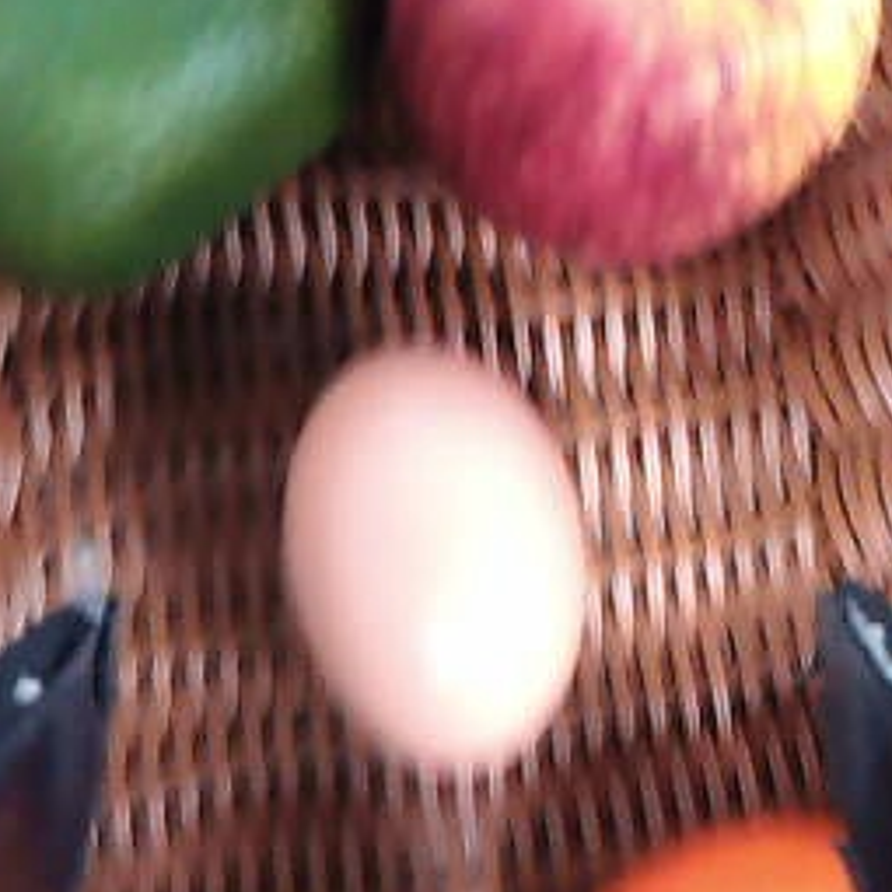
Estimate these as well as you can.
Prompt: I'd like to know the width of the egg near column 432, row 522.
Response: 4.3 cm

Prompt: Can you tell how far the egg near column 432, row 522 is from the camera?
Response: 22.1 cm

